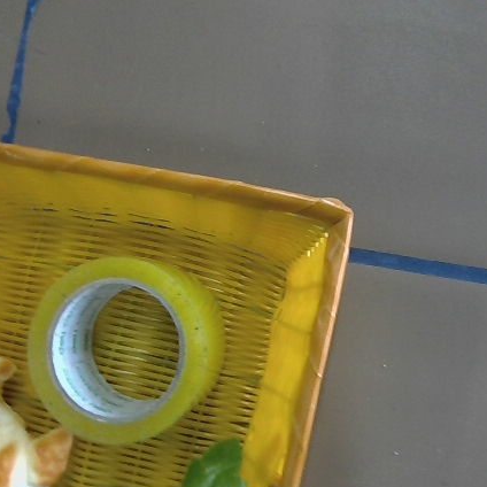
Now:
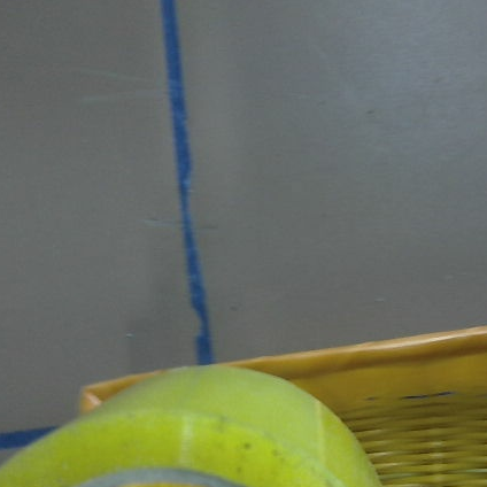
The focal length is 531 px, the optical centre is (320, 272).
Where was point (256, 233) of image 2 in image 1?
[74, 69]
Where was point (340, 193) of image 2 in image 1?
[147, 59]
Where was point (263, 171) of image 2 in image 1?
[95, 21]
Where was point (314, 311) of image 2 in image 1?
[98, 143]
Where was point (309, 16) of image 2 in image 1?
out of view
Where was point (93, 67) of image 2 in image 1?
out of view
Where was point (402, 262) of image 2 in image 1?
[174, 127]
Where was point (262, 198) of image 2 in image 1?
[87, 42]
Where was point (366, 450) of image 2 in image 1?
[98, 251]
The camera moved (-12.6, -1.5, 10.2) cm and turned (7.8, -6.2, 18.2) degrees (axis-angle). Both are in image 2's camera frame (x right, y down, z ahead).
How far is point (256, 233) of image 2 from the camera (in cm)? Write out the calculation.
In image 1: (74, 69)
Lens distortion: small
With the camera's turn undone = (74, 69) rotated by (-7.8, 6.2, -18.2) degrees = (111, 225)
Shift in x = 111 − 256 = -145 px
Pixels from centre = 111 − 320 = -209 px
Depth = (focal length × move right − pixels from centre × move ahead) / shift = (531 × (-12.6) − (-209) × 10.2) / (-145) = (-6690.6 − (-2131.8)) / (-145) = -4558.8 / (-145) = 31.4 cm
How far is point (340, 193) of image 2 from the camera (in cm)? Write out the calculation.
In image 1: (147, 59)
Lens distortion: small
With the camera's turn undone = (147, 59) rotated by (-7.8, 6.2, -18.2) degrees = (170, 194)
Shift in x = 170 − 340 = -170 px
Pixels from centre = 170 − 320 = -150 px
Depth = (focal length × move right − pixels from centre × move ahead) / shift = (531 × (-12.6) − (-150) × 10.2) / (-170) = (-6690.6 − (-1530)) / (-170) = -5160.6 / (-170) = 30.4 cm
